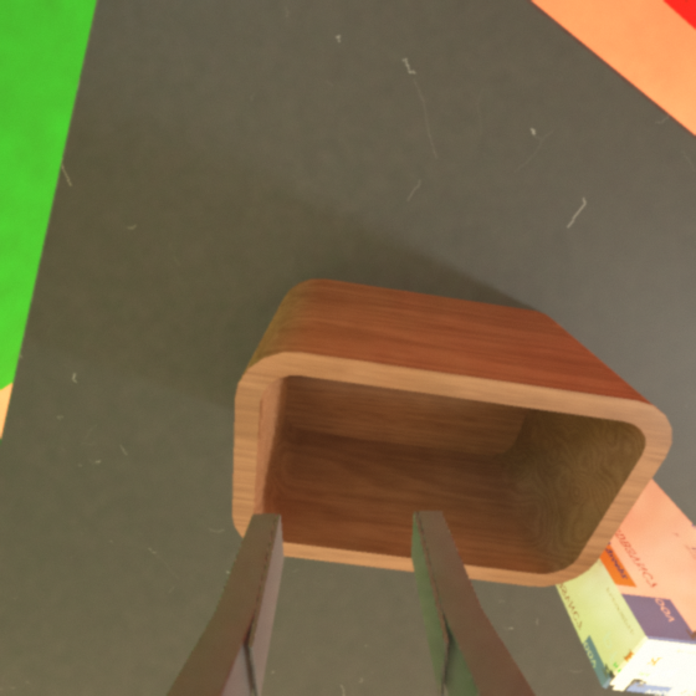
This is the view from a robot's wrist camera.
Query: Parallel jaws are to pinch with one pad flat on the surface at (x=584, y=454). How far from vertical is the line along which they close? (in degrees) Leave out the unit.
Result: 90
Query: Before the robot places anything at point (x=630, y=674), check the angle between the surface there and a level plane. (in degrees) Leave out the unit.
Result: 0
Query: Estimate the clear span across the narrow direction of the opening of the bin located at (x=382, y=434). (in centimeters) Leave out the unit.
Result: 7.7
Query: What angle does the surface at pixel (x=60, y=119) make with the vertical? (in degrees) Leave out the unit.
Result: 0
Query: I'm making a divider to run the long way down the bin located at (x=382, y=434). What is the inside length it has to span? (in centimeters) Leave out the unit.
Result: 12.7
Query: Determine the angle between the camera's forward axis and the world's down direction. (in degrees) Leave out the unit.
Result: 26
